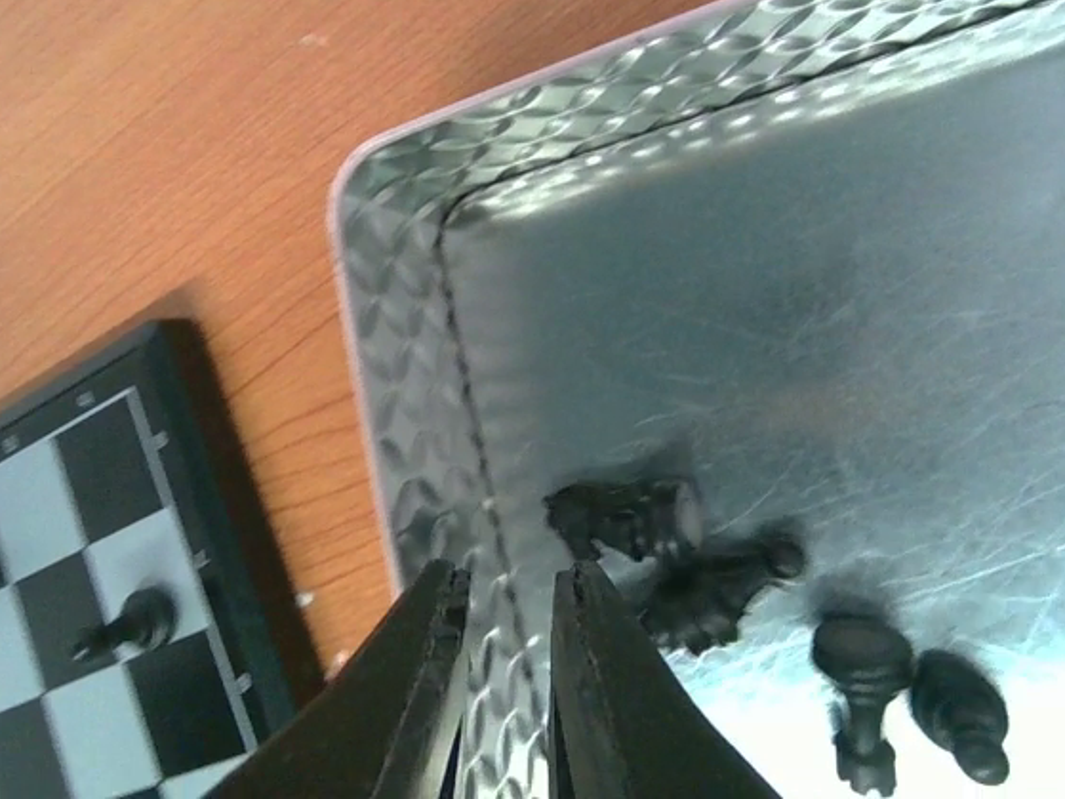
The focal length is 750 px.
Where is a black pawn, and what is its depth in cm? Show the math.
Location: (959, 712)
Opposite edges: (936, 745), (993, 688)
Size in pixels = √((993 − 936)² + (745 − 688)²) = 81 px
Real size ≈ 1.4 cm
Distance = focal length × real size / size in pixels = 750 × 1.4 / 81 = 13.0 cm
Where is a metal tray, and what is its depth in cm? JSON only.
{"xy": [782, 246], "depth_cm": 14.8}
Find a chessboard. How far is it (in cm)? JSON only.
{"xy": [103, 492], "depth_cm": 19.5}
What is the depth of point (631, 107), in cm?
14.2
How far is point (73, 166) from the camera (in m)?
0.22
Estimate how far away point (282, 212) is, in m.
0.20
